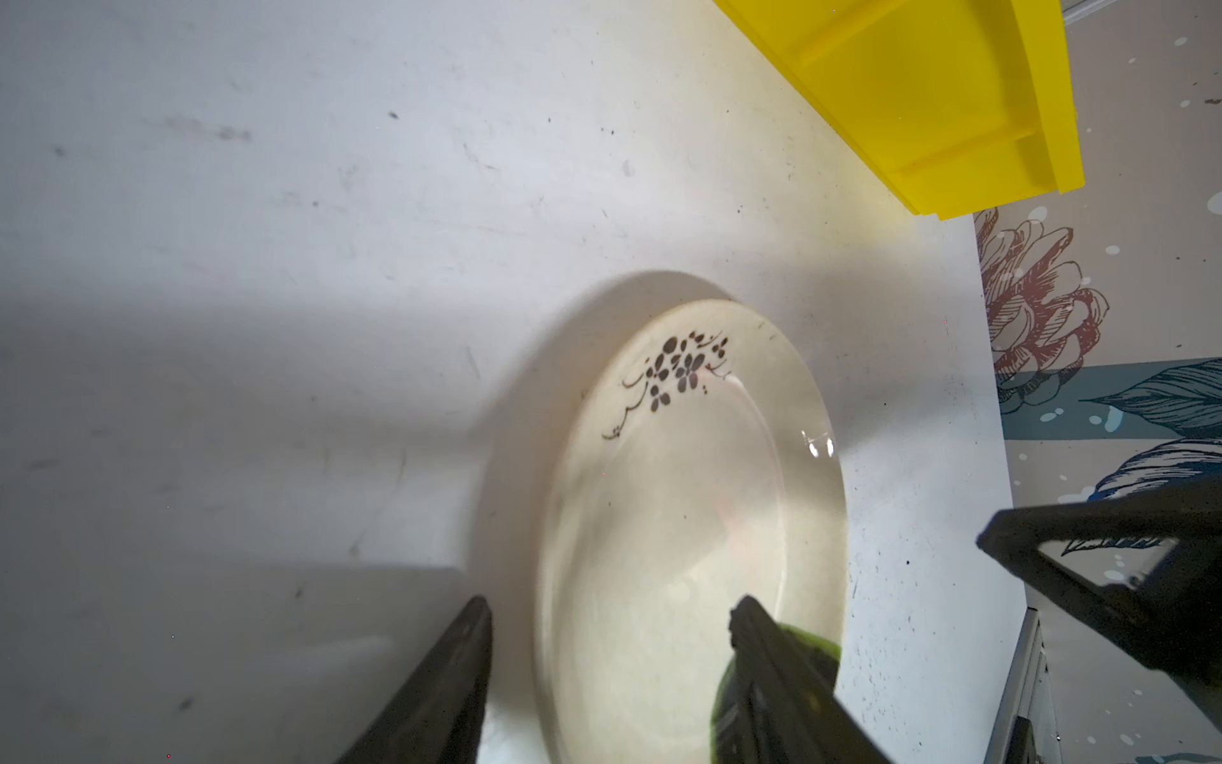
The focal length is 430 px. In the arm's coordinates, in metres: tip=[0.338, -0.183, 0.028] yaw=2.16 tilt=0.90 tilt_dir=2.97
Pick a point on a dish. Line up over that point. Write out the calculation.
Dish: at (694, 513)
Where the gripper would land: (572, 599)
Offset right in the image ≈ 0.051 m
Offset up in the image ≈ 0.013 m
Image right, in the arm's axes = (cos(yaw), sin(yaw)) = (cos(2.16), sin(2.16)) = (-0.556, 0.831)
Image up, in the arm's axes = (-sin(yaw), cos(yaw)) = (-0.831, -0.556)
Move = offset right × image right + offset up × image up = 0.051 × (-0.556, 0.831) + 0.013 × (-0.831, -0.556) = (-0.039, 0.035) m
Target = tip + move = (0.338, -0.183) + (-0.039, 0.035) = (0.299, -0.148) m
Distance to move = √((-0.039)² + 0.035²) = 0.052 m
Lined up before moving (within 0.02 m)? 0.052 ≥ 0.02, so no
